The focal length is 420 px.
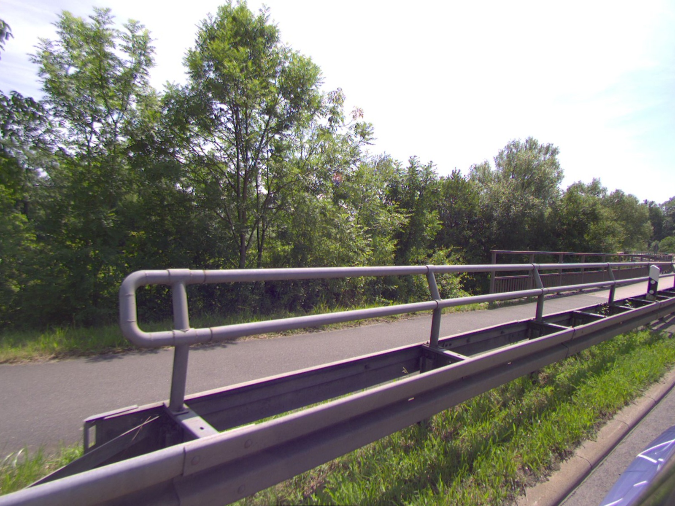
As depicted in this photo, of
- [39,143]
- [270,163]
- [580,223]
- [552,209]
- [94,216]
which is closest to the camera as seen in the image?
[94,216]

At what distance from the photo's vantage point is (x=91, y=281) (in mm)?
5851

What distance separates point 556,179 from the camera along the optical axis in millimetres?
37311

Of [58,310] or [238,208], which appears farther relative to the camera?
[238,208]

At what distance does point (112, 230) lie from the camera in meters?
6.40

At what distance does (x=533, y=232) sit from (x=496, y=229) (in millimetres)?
3023

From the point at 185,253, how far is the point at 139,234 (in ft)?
3.29

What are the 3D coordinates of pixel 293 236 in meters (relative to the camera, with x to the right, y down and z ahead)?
(-0.91, -0.33, 8.58)

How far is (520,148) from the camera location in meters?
42.0

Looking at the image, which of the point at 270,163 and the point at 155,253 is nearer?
the point at 155,253

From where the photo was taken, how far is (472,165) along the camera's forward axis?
153 feet

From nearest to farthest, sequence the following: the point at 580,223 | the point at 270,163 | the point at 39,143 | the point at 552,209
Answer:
1. the point at 39,143
2. the point at 270,163
3. the point at 580,223
4. the point at 552,209

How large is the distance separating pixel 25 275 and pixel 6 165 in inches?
59.8

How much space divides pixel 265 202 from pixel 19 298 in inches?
193

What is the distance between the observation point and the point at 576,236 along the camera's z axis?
36.8m

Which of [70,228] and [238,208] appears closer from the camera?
[70,228]

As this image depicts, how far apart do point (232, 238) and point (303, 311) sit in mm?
1984

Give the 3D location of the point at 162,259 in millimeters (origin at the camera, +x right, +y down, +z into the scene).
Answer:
(-3193, 110, 7451)

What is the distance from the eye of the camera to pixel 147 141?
684cm

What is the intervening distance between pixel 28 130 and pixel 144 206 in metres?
2.13

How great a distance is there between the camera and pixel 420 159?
13.4 meters

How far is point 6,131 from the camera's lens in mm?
5879

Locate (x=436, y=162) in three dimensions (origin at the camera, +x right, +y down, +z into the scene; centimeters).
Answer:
(306, -270, 1321)
